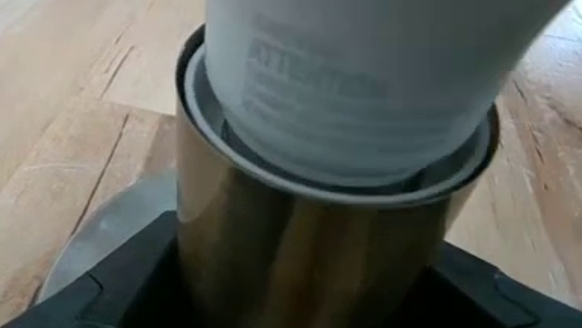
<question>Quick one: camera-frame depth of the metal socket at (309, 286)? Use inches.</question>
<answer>2.6 in</answer>
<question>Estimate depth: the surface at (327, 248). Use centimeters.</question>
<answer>6.1 cm</answer>
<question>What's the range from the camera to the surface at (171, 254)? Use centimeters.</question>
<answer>8.2 cm</answer>
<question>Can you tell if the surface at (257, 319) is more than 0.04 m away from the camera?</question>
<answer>yep</answer>
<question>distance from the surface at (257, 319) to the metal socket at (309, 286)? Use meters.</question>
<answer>0.013 m</answer>
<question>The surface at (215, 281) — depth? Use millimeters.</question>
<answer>74 mm</answer>
